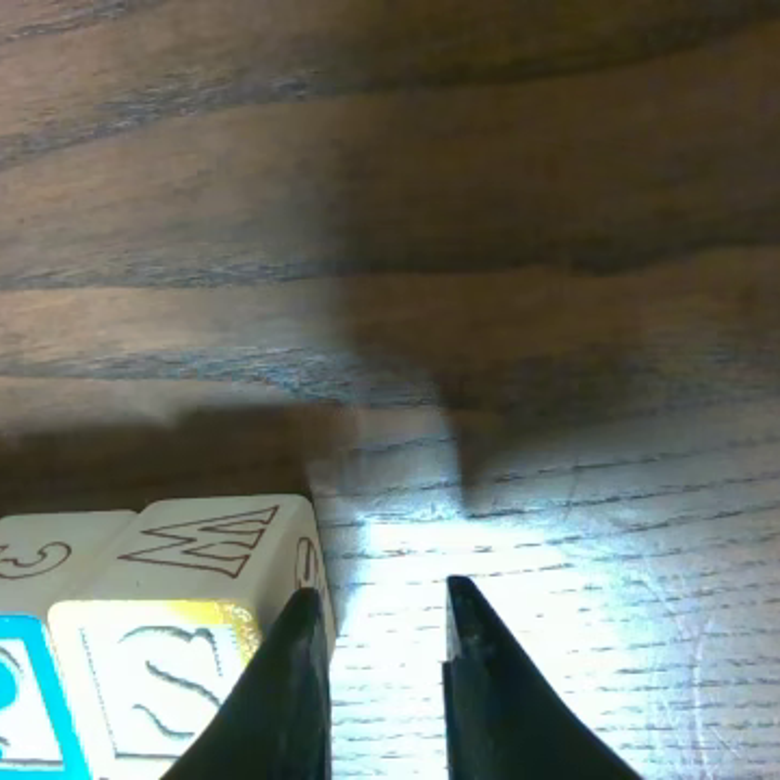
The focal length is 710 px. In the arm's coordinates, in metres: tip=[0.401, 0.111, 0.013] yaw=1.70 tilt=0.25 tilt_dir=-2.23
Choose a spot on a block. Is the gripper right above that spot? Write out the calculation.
Block: pixel (157, 625)
Spot straight below the gripper: (387, 565)
Error right in the image ≈ -0.026 m
Error up in the image ≈ 0.004 m
Image right, in the arm's axes = (cos(yaw), sin(yaw)) = (cos(1.70), sin(1.70)) = (-0.129, 0.992)
Image up, in the arm's axes = (-sin(yaw), cos(yaw)) = (-0.992, -0.129)
Move = error right · image right + error up · image up = -0.026 · (-0.129, 0.992) + 0.004 · (-0.992, -0.129) = (-0.001, -0.026) m
Target = tip + move = (0.401, 0.111) + (-0.001, -0.026) = (0.400, 0.085) m
Distance to move = √((-0.001)² + (-0.026)²) = 0.026 m
Lined up (within 0.02 m)? 0.026 ≥ 0.02, so no
